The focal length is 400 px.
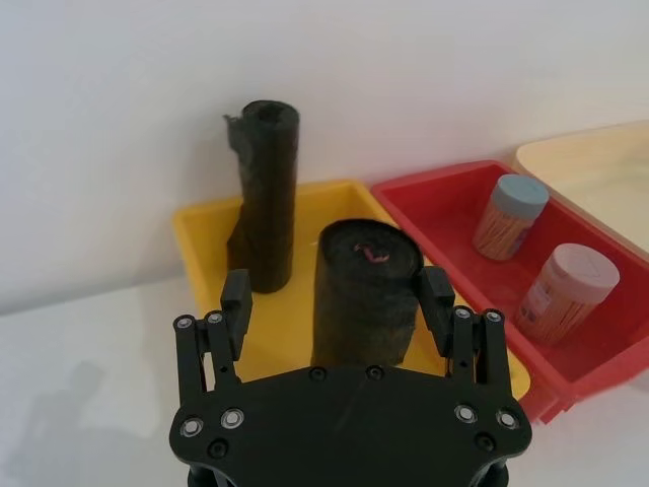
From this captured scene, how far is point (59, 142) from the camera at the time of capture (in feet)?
0.84

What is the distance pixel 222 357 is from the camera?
0.453 ft

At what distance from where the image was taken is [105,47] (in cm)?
23.1

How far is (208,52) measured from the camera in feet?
0.85

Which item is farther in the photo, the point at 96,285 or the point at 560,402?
the point at 96,285

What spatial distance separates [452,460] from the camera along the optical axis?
3.72 inches

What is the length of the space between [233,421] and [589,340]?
37.2 centimetres

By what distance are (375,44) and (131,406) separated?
33.1cm

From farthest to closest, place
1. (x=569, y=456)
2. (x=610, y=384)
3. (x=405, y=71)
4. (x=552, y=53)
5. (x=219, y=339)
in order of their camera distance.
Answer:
1. (x=552, y=53)
2. (x=405, y=71)
3. (x=569, y=456)
4. (x=610, y=384)
5. (x=219, y=339)

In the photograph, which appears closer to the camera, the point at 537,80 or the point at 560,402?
the point at 560,402

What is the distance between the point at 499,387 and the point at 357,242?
84 millimetres

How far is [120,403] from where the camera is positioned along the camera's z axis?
283 millimetres

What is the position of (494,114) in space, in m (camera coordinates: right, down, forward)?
(0.189, -0.144, 0.438)

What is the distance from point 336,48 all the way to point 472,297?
216mm

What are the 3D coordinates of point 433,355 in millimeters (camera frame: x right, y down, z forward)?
(90, 91, 326)

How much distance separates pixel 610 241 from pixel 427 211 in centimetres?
17.3

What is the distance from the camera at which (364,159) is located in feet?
1.26

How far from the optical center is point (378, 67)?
13.10 inches

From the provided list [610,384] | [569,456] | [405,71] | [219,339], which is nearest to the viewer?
[219,339]

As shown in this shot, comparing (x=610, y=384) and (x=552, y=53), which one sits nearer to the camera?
(x=610, y=384)

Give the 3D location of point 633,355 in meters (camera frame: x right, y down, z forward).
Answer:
(0.214, 0.077, 0.273)

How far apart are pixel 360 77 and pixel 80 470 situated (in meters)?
0.34

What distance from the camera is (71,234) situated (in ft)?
1.01
